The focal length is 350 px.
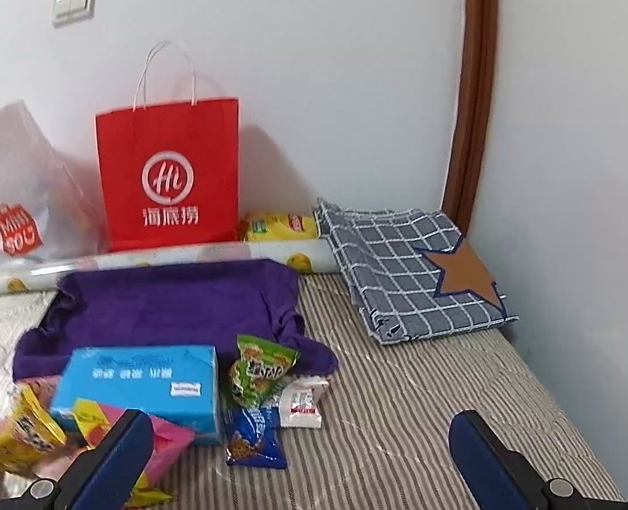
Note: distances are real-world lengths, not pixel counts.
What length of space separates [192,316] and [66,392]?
0.21 metres

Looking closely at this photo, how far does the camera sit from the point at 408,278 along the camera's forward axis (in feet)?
1.74

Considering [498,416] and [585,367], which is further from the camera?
[585,367]

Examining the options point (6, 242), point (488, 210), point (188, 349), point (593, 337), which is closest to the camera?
point (188, 349)

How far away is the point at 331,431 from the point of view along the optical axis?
31.0 cm

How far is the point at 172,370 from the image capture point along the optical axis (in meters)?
0.28

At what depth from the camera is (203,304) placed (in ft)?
1.54

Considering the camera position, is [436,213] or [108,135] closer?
[108,135]

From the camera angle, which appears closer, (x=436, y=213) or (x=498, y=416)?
(x=498, y=416)

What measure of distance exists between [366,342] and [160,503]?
30.8cm

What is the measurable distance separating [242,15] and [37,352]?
622 mm

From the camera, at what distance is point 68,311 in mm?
405

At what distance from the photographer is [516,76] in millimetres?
538

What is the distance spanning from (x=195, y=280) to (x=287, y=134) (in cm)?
32.6

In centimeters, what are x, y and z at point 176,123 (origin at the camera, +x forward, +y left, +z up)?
(47.7, 20.0, 20.2)

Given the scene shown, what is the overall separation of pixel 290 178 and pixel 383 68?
0.30m

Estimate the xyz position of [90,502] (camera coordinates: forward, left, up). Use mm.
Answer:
(55, 53, -56)

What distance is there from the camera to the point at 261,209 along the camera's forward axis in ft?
2.30

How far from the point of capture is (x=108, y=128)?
17.81 inches

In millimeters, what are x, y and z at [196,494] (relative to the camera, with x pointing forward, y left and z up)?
(230, 97, -193)

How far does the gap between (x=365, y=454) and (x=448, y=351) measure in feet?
0.68

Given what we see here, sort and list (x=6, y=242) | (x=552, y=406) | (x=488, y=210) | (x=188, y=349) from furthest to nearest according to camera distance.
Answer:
(x=488, y=210)
(x=6, y=242)
(x=552, y=406)
(x=188, y=349)

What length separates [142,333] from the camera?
15.84 inches
